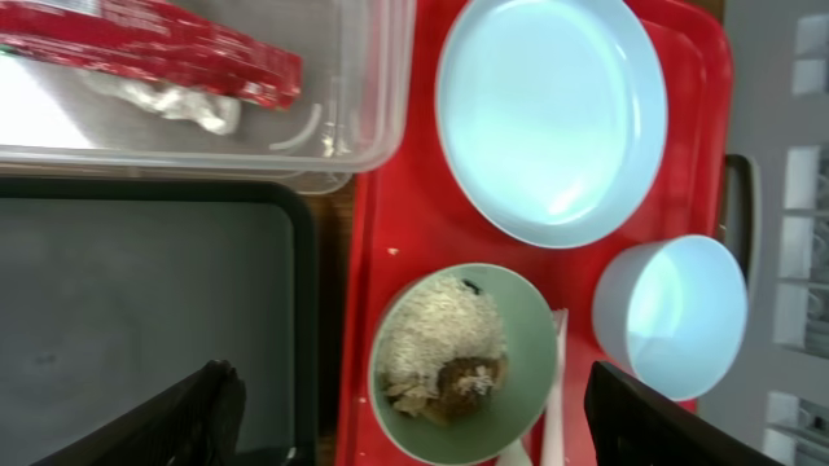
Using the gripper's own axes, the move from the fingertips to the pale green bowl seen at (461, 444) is 2.9 centimetres right, 15.5 centimetres down and 10.2 centimetres forward.
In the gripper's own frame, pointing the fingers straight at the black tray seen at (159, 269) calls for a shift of 13.8 centimetres left and 4.4 centimetres down.
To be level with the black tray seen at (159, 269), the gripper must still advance 12.3 centimetres.
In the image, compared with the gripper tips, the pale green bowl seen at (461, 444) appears lower.
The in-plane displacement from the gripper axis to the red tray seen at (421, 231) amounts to 0.4 centimetres right and 4.6 centimetres down.
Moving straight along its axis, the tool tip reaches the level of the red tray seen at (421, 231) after 17.6 centimetres.
